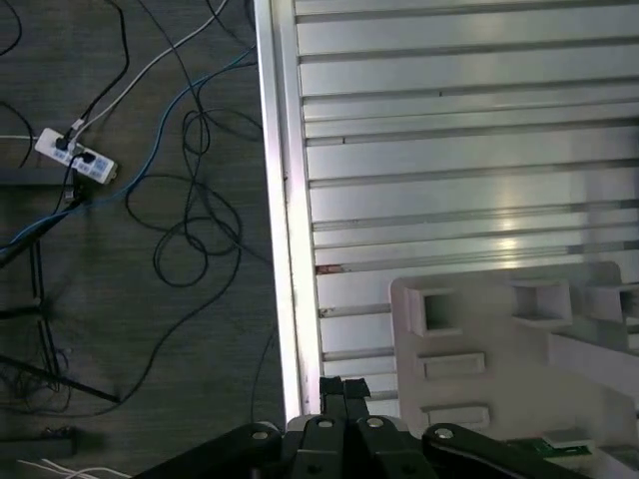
In camera coordinates, the grey holder tray at [498, 309] has a depth of thirty-six centimetres.
Relative to the point at [330, 394], the point at [416, 428] is further back by twenty centimetres.
The segment joining the grey holder tray at [498, 309] and the slatted aluminium table at [449, 120] has a length of eighteen centimetres.
For the point at [527, 342] versus the point at [47, 201], the deeper object is the point at [47, 201].
The distance from the camera to the slatted aluminium table at [449, 120] comes out to thirty-seven centimetres.
The distance from the camera to the point at [624, 111] comes out to thirty-seven centimetres.
From the lens, the point at [518, 258] is about thirty-seven centimetres away.
